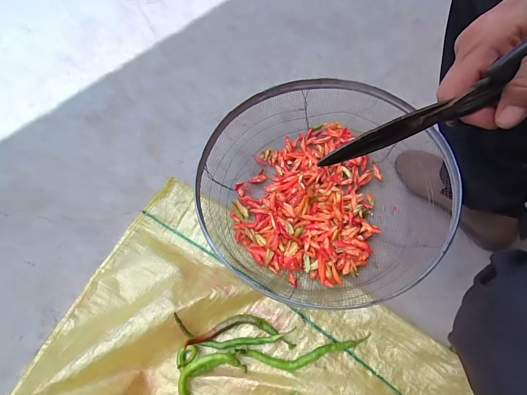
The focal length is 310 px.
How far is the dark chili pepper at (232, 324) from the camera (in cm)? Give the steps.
Edges: (180, 329), (291, 331)
Physical size ≈ 19.5 cm
Size in the image = √((291 − 180)² + (331 − 329)²) = 111 px
Depth = focal length × physical size / size in the image = 310 × 19.5 / 111 = 54.5 cm
